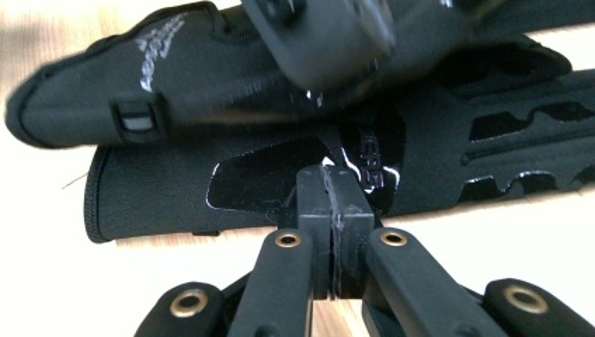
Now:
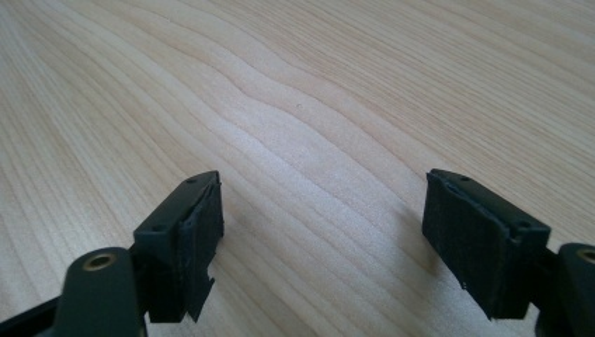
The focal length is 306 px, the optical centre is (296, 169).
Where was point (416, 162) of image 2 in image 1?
out of view
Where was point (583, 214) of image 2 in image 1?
out of view
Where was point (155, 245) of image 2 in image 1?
on the gripper
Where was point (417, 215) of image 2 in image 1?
out of view
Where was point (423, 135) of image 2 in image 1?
out of view
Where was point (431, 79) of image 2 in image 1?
out of view
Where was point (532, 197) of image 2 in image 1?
out of view
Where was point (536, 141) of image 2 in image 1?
out of view
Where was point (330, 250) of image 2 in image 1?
out of view
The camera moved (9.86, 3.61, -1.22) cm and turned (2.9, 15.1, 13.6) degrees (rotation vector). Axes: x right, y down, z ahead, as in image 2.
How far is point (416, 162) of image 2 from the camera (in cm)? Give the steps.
Same point in image 1: out of view, so can't triangulate
Depth ≈ 12.1 cm
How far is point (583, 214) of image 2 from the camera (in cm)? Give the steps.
Same point in image 1: out of view, so can't triangulate
Depth ≈ 11.0 cm
